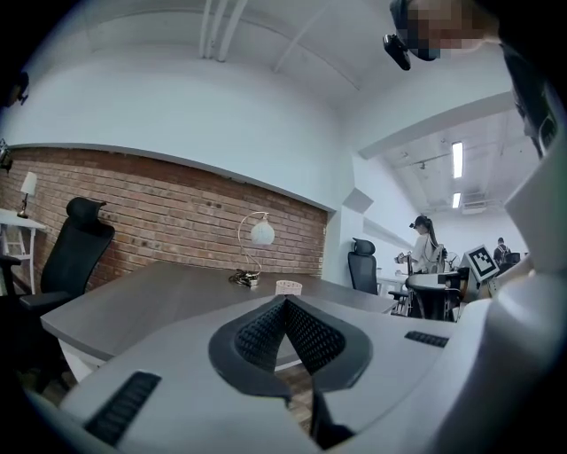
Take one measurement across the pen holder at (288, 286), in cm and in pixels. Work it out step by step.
Physical span ~ 8.3 cm
Opposite edges: (275, 287), (301, 288)
Span in the image = sqrt((301 - 275)**2 + (288 - 287)**2) = 26 px
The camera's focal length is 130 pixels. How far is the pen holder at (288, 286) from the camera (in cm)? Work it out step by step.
Distance = focal length * physical span / span in the image = 130 * 8.3 / 26 = 41.5 cm
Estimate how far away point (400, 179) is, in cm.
277.7
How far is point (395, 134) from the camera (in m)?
0.95
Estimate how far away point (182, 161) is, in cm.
73.5
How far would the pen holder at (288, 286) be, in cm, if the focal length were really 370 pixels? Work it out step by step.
Distance = focal length * physical span / span in the image = 370 * 8.3 / 26 = 118.1 cm
